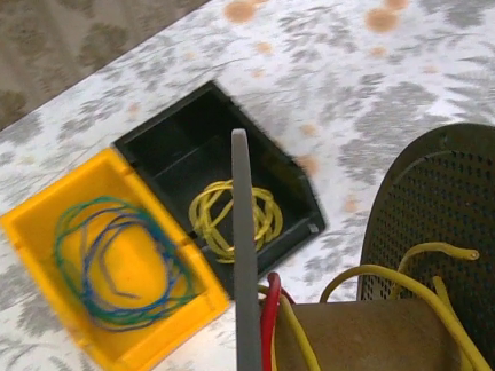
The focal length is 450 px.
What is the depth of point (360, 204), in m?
0.48
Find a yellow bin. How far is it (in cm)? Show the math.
Position in the image: (126, 354)
Endpoints: (61, 180), (172, 349)
Apparent span = √((172 − 61)² + (349 − 180)²) = 202 px
Real span ≈ 18.2 cm
Depth = focal length × real span ÷ apparent span = 450 × 18.2 ÷ 202 = 40.5 cm
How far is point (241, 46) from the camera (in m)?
0.55
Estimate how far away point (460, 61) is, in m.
0.54
